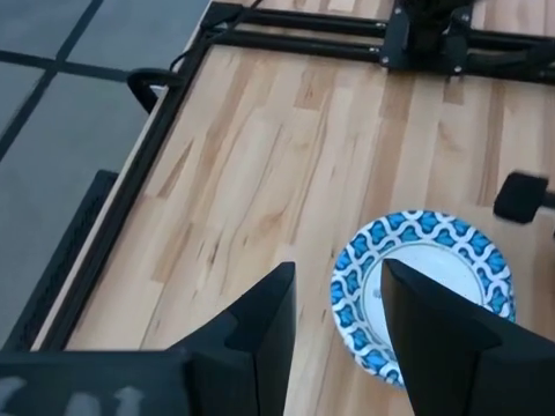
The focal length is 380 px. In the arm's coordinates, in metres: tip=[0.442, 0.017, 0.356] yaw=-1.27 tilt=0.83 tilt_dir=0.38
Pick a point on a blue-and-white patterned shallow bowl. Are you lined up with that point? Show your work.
Blue-and-white patterned shallow bowl: at (428, 238)
Where the gripper would land if lowered vertically: (341, 370)
Gap right in the picture: about 0.109 m
Gap up in the picture: about 0.138 m
Picture right, in the arm's axes = (cos(yaw), sin(yaw)) = (cos(-1.27), sin(-1.27)) = (0.296, -0.955)
Picture up, in the arm's axes = (-sin(yaw), cos(yaw)) = (0.955, 0.296)
Move = gap right * picture right + gap up * picture up = 0.109 * (0.296, -0.955) + 0.138 * (0.955, 0.296) = (0.164, -0.063) m
New position = tip + move = (0.442, 0.017) + (0.164, -0.063) = (0.606, -0.046) m
Length of the move = sqrt(0.164^2 + (-0.063)^2) = 0.176 m
Lined up (within 0.02 m)? 0.176 >= 0.02, so no
